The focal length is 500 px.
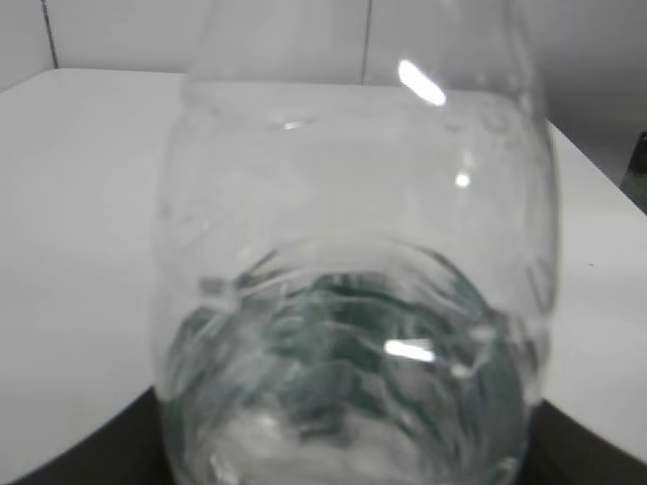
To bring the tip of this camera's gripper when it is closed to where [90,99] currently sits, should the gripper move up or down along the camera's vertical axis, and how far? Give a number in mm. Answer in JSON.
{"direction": "up", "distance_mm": 176}

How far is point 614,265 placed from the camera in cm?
31.3

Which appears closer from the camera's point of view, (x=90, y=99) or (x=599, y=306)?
(x=599, y=306)

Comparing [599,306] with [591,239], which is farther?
[591,239]

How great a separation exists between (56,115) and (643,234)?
0.533 meters

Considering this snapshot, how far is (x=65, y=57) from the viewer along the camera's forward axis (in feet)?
2.219

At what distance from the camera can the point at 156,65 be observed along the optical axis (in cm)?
66.2

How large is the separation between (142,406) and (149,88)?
1.894 ft

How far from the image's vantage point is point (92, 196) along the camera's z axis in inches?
14.37

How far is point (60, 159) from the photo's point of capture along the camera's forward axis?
16.64 inches

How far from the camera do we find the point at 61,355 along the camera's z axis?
23.4 cm

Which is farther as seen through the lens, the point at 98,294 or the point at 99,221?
the point at 99,221

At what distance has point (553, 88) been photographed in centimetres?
61.1

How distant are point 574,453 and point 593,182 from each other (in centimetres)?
39.8

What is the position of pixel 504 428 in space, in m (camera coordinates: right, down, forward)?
(0.030, 0.034, 0.083)

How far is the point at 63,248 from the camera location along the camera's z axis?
0.309 m

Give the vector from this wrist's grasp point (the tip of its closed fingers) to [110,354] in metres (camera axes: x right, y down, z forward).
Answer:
(-0.102, 0.024, 0.114)

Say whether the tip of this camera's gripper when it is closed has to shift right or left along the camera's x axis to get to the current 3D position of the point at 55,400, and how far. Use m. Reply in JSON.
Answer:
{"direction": "left", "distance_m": 0.116}

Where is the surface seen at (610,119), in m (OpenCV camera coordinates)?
(0.358, -0.133, 0.627)

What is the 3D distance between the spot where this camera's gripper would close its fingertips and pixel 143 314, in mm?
167

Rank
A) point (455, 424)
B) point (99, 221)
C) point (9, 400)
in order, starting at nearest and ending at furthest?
point (455, 424) → point (9, 400) → point (99, 221)

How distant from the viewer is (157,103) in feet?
1.810

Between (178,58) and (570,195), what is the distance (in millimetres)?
503

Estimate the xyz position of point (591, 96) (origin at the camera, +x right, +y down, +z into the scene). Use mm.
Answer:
(328, -159, 613)

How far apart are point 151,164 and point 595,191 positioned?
36.3cm

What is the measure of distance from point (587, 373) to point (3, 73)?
0.649 m

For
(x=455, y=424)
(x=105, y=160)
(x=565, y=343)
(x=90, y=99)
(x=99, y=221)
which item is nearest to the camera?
(x=455, y=424)
